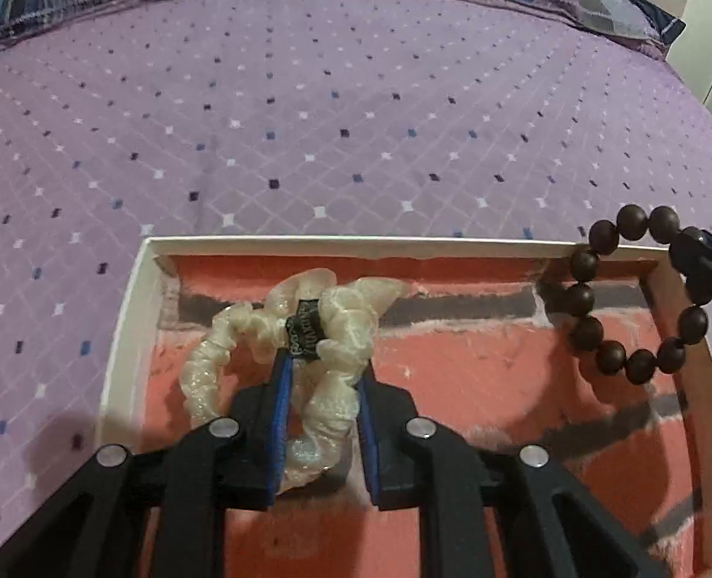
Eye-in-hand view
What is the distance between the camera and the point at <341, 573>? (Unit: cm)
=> 12.2 centimetres
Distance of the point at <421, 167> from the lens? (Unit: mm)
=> 248 millimetres
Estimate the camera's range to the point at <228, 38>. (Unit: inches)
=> 13.9 inches
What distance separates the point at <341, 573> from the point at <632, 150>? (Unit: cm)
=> 48.0 centimetres
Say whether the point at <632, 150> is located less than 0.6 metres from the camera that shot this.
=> yes
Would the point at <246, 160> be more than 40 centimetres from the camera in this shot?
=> no
